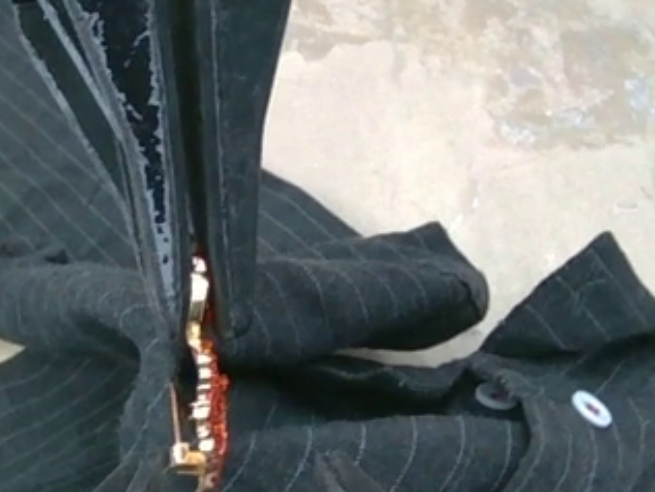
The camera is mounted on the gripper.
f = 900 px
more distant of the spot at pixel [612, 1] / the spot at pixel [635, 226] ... The spot at pixel [612, 1].
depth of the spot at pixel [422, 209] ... 41.4 cm.
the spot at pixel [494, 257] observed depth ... 39.8 cm.
